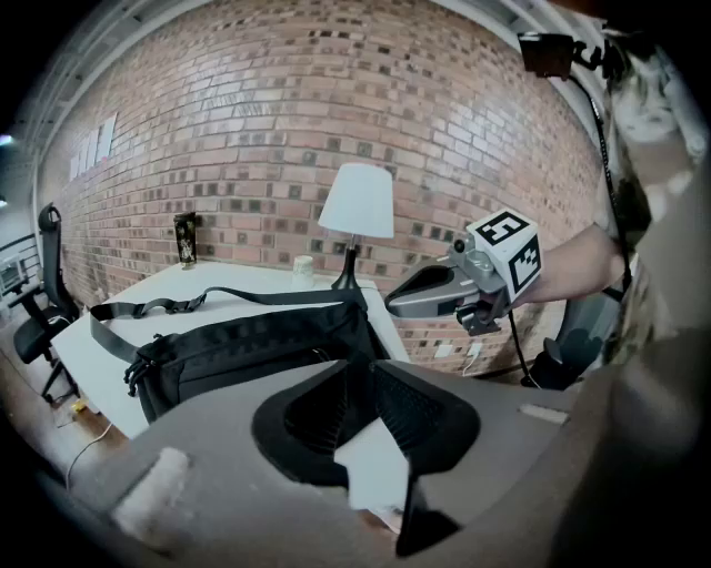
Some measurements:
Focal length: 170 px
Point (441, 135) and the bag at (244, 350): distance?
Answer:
approximately 83.1 cm
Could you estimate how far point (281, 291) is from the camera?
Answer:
approximately 45.9 cm
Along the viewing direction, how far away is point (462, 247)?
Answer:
approximately 18.8 cm
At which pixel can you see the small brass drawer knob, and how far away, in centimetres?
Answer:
not in the image
